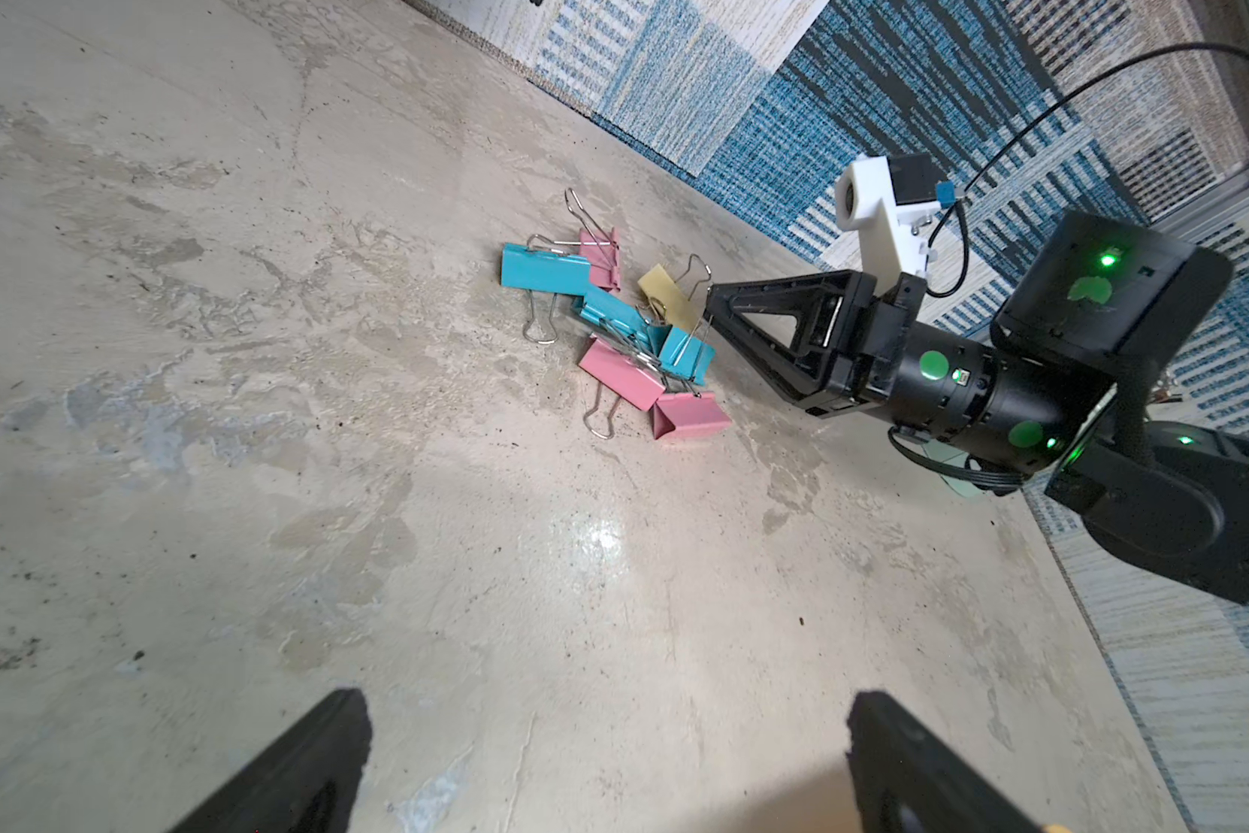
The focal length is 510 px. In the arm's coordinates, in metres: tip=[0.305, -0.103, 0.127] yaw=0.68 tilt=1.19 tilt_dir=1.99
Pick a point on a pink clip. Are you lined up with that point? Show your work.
Pink clip: at (684, 415)
Going straight down, the gripper lands at: (431, 767)
Error right in the picture ≈ 0.107 m
Error up in the picture ≈ 0.171 m
Picture right, in the arm's axes = (cos(yaw), sin(yaw)) = (cos(0.68), sin(0.68)) = (0.778, 0.629)
Picture up, in the arm's axes = (-sin(yaw), cos(yaw)) = (-0.629, 0.778)
Move = error right * picture right + error up * picture up = 0.107 * (0.778, 0.629) + 0.171 * (-0.629, 0.778) = (-0.024, 0.200) m
Goal = tip + move = (0.305, -0.103) + (-0.024, 0.200) = (0.281, 0.097) m
Length of the move = sqrt((-0.024)^2 + 0.200^2) = 0.201 m
Lined up (within 0.02 m)? 0.201 >= 0.02, so no
